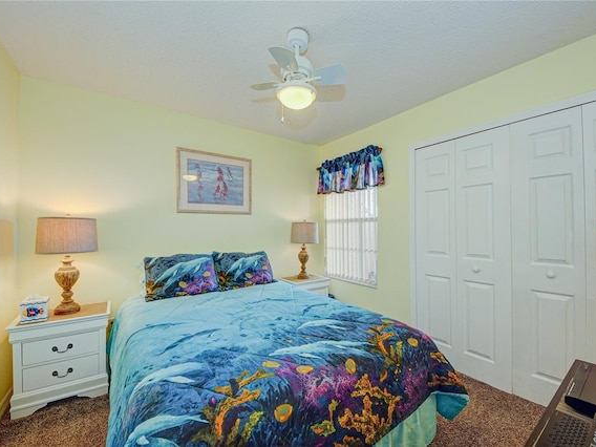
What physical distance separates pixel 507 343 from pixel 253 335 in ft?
6.79

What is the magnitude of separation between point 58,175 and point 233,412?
2557 mm

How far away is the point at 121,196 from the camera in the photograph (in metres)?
2.58

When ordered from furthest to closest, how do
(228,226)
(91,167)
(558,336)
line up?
(228,226) > (91,167) > (558,336)

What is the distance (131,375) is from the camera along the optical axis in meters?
1.15

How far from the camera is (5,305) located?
1951 millimetres

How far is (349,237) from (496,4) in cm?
254

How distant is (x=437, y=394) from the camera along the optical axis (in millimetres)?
1598

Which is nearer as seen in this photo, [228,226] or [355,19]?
[355,19]

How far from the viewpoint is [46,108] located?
2248 millimetres

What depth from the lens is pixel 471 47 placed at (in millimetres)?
1914

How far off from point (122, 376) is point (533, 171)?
2.95 metres

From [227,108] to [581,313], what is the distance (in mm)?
3337

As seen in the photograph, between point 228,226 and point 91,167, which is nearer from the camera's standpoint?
point 91,167

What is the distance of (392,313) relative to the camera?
304 cm

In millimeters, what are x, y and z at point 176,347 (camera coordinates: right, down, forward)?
(-602, 614, 1310)

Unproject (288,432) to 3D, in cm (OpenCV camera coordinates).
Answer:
(-4, 78, 100)

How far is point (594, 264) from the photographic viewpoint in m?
1.82

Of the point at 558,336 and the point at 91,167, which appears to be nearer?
the point at 558,336

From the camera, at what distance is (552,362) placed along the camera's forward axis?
197cm

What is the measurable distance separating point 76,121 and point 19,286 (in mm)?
1492

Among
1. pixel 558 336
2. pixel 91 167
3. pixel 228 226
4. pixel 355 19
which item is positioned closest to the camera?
pixel 355 19

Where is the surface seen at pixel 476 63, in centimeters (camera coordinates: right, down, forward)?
(136, -122, 209)
